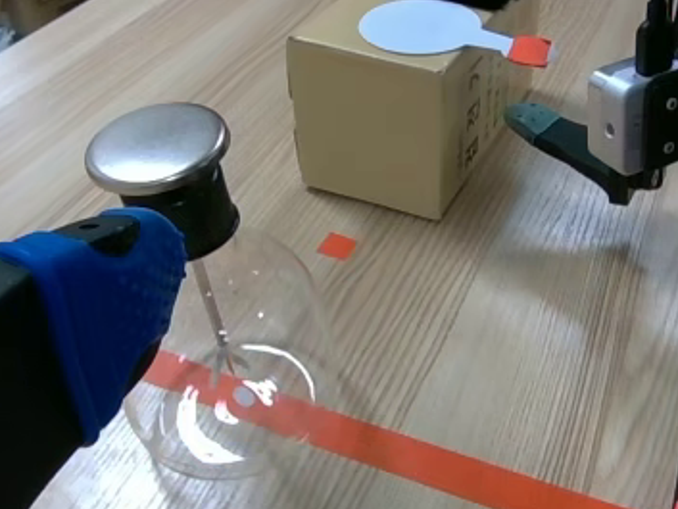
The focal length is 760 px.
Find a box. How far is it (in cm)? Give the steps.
Pixel: (392, 129)
Edge pixels: (329, 7), (461, 185)
Apparent span = √((461 − 329)² + (185 − 7)²) = 222 px
Real span ≈ 13.2 cm
Depth = focal length × real span / apparent span = 760 × 13.2 / 222 = 45.2 cm
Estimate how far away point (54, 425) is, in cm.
8.7
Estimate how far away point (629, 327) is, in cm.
39.2
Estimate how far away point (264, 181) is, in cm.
49.4
